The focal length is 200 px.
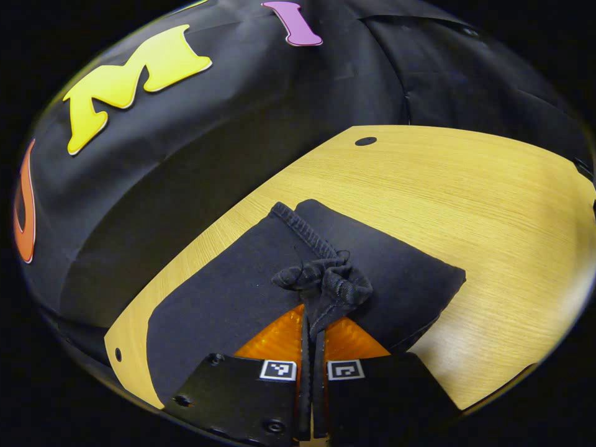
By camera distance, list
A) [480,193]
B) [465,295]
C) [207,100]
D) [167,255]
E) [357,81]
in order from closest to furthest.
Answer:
[465,295] → [480,193] → [207,100] → [167,255] → [357,81]

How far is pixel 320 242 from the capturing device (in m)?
0.202

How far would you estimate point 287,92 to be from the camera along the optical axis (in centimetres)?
39.8

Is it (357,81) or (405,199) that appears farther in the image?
(357,81)

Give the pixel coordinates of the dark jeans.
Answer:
[220, 298]

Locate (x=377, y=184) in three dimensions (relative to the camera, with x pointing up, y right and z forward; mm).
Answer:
(69, 119, 278)

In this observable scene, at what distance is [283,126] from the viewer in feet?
1.431

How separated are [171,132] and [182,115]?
0.045m

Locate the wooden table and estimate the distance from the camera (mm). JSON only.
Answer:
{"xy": [480, 205], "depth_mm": 166}

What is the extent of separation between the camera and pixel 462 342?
85 mm

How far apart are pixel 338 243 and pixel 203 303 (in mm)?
181

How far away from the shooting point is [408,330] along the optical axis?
107mm

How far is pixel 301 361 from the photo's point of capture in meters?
0.071

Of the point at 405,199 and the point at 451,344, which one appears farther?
the point at 405,199

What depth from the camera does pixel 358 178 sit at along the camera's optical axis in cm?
31.0

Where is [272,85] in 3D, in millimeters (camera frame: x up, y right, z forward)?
(374, -72, 367)

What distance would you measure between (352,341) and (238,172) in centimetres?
41.7

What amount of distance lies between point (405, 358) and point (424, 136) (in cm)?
46.5

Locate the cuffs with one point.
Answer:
[325,282]

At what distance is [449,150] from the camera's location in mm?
267
